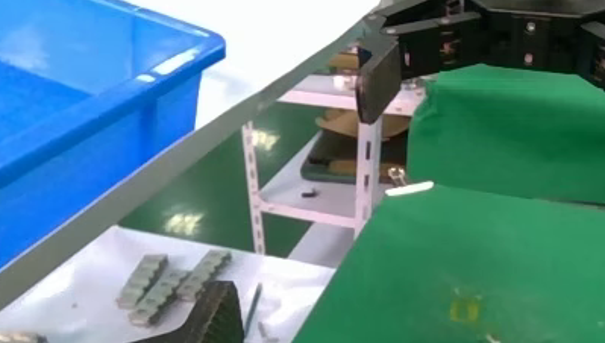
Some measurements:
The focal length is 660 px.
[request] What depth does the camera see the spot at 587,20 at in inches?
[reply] 11.5
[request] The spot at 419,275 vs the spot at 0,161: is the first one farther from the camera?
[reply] Yes.
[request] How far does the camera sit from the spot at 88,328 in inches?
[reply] 33.7
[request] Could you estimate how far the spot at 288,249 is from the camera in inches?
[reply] 85.5
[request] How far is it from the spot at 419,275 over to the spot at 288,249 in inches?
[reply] 55.7
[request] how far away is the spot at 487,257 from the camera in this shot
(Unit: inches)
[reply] 31.5
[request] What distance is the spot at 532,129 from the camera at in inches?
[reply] 54.3
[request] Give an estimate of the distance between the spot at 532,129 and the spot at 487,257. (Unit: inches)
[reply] 26.2
